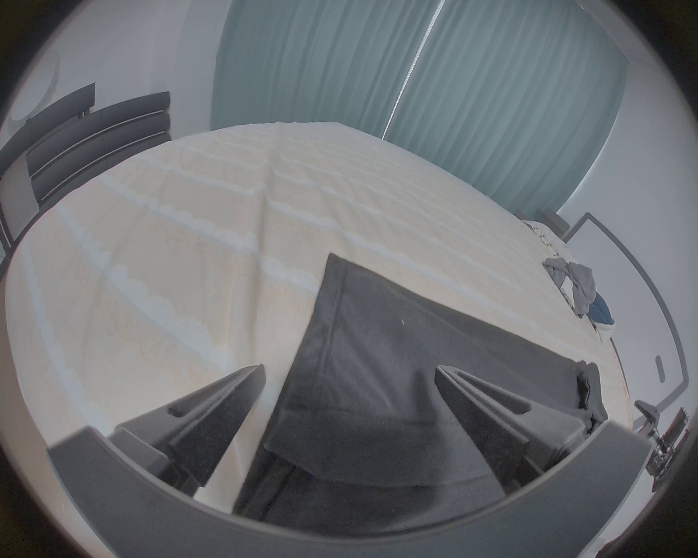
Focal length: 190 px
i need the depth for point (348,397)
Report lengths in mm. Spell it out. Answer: eighty-five millimetres
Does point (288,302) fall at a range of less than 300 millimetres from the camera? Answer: yep
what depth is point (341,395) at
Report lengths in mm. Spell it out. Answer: eighty-five millimetres
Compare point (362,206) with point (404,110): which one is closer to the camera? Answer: point (362,206)
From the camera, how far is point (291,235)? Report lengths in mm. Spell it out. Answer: one hundred fifty-eight millimetres
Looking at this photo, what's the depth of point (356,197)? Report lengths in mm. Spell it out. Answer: two hundred fifty millimetres
